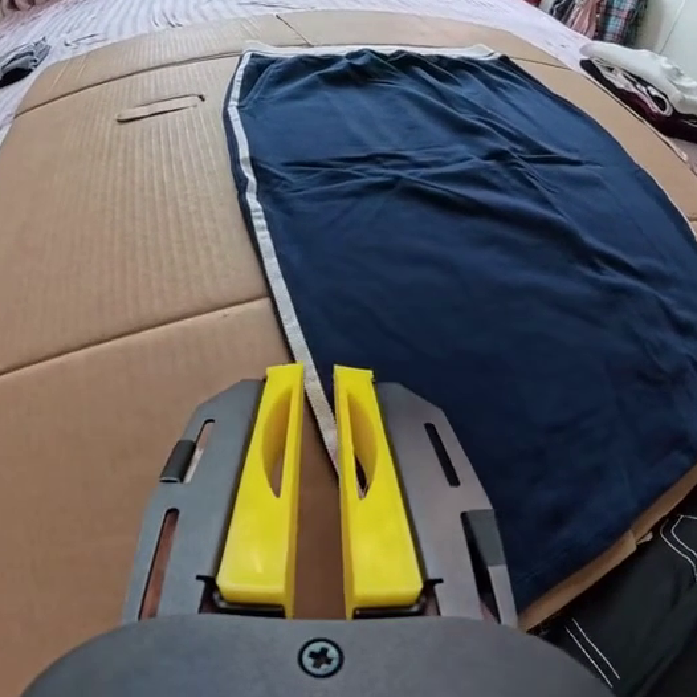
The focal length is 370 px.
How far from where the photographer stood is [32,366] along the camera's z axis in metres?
0.212

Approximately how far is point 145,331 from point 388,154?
28.8 centimetres

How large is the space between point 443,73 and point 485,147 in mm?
228

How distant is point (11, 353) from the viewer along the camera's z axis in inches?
8.41

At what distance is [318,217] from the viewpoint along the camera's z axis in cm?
30.1

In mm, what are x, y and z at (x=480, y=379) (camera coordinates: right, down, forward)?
(91, 20, 250)

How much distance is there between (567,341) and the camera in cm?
27.8

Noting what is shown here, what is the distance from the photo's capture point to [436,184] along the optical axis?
0.338 meters

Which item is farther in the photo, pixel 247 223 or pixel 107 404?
pixel 247 223

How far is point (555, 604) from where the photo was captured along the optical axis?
19.2cm

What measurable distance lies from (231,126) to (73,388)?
0.312 m

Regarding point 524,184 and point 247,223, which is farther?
point 524,184

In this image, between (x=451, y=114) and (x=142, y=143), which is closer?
(x=142, y=143)

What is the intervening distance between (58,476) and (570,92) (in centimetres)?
100.5

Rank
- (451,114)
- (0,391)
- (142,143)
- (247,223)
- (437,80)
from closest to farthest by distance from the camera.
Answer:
(0,391) < (247,223) < (142,143) < (451,114) < (437,80)

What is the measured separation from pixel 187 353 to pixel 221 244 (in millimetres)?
100

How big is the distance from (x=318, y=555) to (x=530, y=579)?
138 millimetres

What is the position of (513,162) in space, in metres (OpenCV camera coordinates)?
(0.191, -0.212, 0.381)

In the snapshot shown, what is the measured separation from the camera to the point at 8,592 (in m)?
0.138

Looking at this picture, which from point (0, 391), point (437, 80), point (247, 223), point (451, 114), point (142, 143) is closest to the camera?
point (0, 391)

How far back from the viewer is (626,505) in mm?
225

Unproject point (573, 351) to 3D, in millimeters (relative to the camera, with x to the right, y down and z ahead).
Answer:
(182, 1, 274)

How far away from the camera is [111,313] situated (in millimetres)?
242
